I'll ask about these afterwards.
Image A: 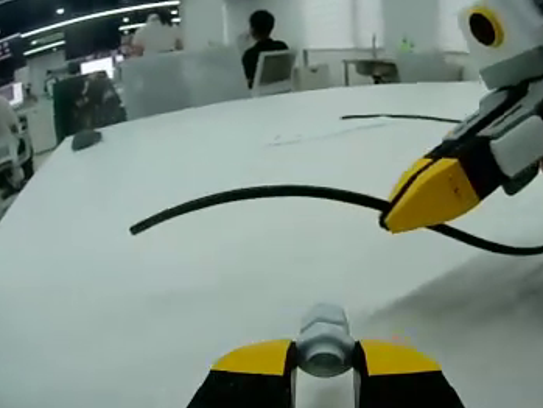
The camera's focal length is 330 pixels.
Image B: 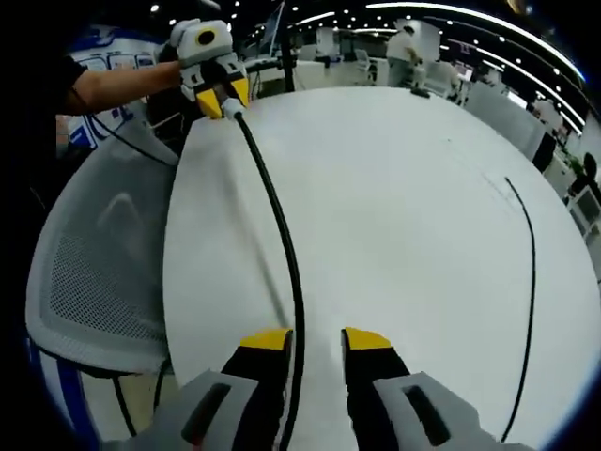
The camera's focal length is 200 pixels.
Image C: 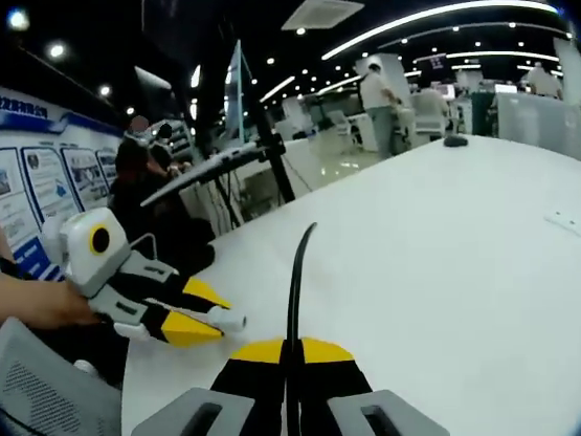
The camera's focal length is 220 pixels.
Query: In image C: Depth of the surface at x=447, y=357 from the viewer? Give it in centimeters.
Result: approximately 9.9 cm
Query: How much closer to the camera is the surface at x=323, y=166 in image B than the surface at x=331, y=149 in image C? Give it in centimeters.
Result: 406.5 cm
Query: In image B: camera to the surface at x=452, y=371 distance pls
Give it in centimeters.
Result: approximately 11.1 cm
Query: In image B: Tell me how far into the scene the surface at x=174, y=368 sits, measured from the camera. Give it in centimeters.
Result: approximately 12.3 cm
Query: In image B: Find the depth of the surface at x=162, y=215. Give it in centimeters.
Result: approximately 26.3 cm
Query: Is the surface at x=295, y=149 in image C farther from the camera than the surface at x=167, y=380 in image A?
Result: yes
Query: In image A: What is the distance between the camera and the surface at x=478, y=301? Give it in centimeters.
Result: approximately 16.9 cm
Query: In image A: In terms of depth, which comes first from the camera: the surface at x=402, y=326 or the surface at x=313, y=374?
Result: the surface at x=313, y=374
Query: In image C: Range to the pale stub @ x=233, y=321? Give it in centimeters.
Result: approximately 14.6 cm
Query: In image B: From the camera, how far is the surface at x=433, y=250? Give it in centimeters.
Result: approximately 18.8 cm
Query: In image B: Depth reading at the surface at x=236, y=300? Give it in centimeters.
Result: approximately 16.9 cm
